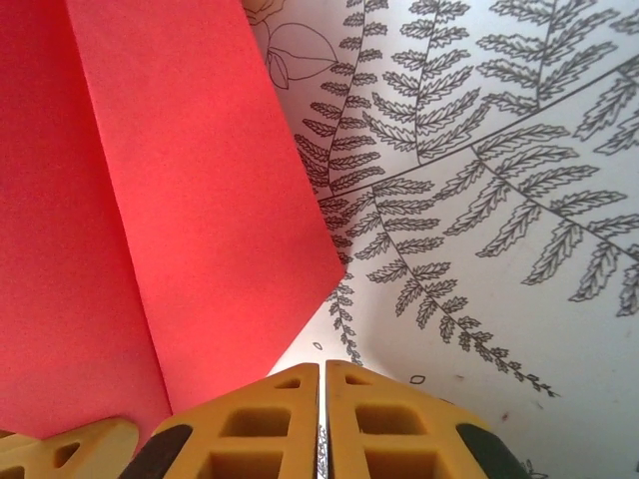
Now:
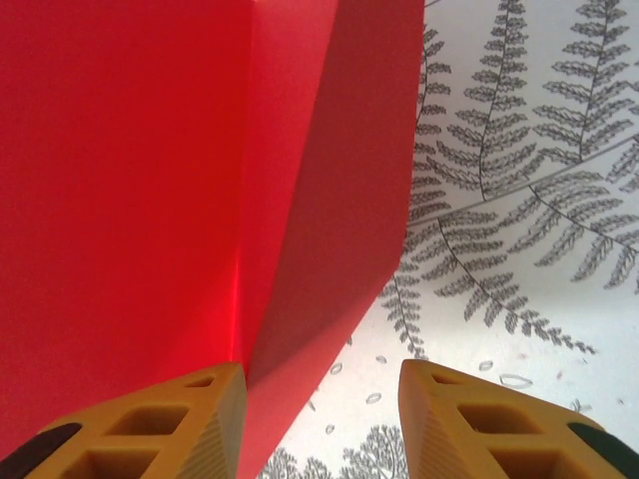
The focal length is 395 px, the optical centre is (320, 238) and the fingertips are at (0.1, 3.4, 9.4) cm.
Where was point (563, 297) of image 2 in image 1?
[512, 306]
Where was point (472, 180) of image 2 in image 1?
[407, 138]
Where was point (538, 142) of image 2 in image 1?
[483, 85]
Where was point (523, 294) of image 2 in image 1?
[462, 294]
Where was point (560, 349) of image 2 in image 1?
[507, 380]
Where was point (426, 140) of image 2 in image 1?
[362, 91]
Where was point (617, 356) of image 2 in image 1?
[586, 408]
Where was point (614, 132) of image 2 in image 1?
[587, 63]
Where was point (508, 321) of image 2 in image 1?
[443, 327]
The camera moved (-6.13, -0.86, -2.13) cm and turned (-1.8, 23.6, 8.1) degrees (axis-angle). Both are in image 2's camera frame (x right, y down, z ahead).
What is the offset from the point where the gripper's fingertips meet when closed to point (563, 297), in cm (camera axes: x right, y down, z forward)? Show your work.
In image 1: (512, 306)
Lens distortion: small
Corrected for the turn = (512, 306) rotated by (1.8, -23.6, -8.1) degrees = (342, 273)
Shift in x = 342 - 563 = -221 px
Pixels from centre = 342 - 320 = 22 px
Depth = (focal length · move right - pixels from centre · move ahead) / shift = (395 · (-6.13) - 22 · (-2.13)) / (-221) = (-2421.35 - (-46.86)) / (-221) = -2374.49 / (-221) = 10.7 cm
Right of the camera = (x - centre x) · depth / focal length = (563 - 320) · 10.7 / 395 = 6.6 cm
Down from the camera = (y - centre y) · depth / focal length = (297 - 238) · 10.7 / 395 = 1.6 cm
From the fingertips = (right, down, depth) - fingertips = (6.6, 1.6, 10.7) - (0.1, 3.4, 9.4) = (6.5, -1.8, 1.3) cm
Would the fingertips close on that exact spot? no
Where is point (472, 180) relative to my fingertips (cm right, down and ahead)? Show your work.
In image 1: (407, 138)
Lens distortion: small
Corrected for the turn = (407, 138) rotated by (1.8, -23.6, -8.1) degrees = (226, 125)
Shift in x = 226 - 472 = -246 px
Pixels from centre = 226 - 320 = -94 px
Depth = (focal length · move right - pixels from centre · move ahead) / shift = (395 · (-6.13) - (-94) · (-2.13)) / (-246) = (-2421.35 - 200.22) / (-246) = -2621.57 / (-246) = 10.7 cm
Right of the camera = (x - centre x) · depth / focal length = (472 - 320) · 10.7 / 395 = 4.1 cm
Down from the camera = (y - centre y) · depth / focal length = (180 - 238) · 10.7 / 395 = -1.6 cm
From the fingertips = (right, down, depth) - fingertips = (4.1, -1.6, 10.7) - (0.1, 3.4, 9.4) = (4.0, -5.0, 1.3) cm
Would the fingertips close on that exact spot? no
